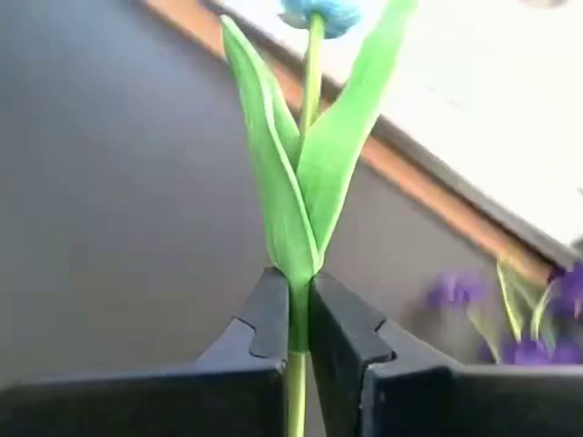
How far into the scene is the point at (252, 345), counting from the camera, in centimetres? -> 6.5 cm, roughly.
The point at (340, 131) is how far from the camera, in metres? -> About 0.115 m from the camera.
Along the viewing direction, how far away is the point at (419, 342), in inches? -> 2.7 in from the camera.
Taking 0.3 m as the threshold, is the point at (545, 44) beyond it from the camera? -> yes
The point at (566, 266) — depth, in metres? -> Depth: 0.280 m.
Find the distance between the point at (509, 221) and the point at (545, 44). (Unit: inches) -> Around 10.6 in.
